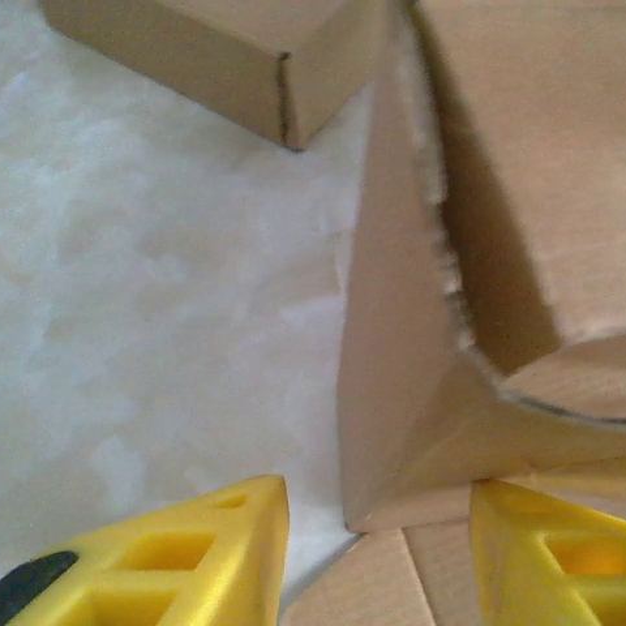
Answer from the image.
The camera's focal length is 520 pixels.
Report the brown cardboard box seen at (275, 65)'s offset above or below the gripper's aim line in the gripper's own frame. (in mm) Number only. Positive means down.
-73
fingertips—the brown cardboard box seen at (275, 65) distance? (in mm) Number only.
184
